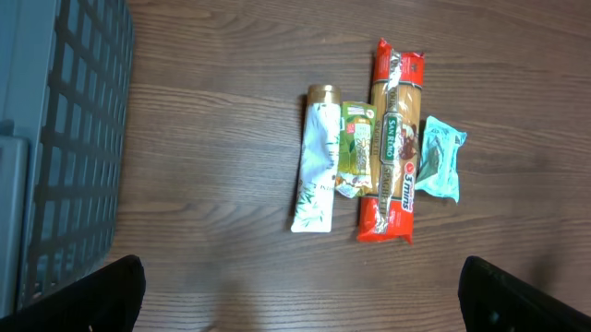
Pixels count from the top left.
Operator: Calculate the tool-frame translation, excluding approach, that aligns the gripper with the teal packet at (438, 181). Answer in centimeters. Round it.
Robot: To line the gripper up with the teal packet at (438, 181) in its own frame, it should move 22 cm to the right and 15 cm down.
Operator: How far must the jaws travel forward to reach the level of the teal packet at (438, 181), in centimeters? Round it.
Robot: Approx. 34 cm.
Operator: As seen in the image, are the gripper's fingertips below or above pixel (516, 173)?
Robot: The gripper's fingertips appear below pixel (516, 173) in the image.
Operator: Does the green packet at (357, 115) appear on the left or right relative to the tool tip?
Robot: Looks like right.
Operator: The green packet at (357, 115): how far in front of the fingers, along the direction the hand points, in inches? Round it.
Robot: 14 in from the fingertips.
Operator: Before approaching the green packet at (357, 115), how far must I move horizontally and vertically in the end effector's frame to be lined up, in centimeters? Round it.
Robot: In the gripper's frame, pointing the fingers straight at the green packet at (357, 115) calls for a shift of 9 cm to the right and 5 cm down.
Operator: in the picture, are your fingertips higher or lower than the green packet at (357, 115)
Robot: In the picture, the fingertips appear lower than the green packet at (357, 115).
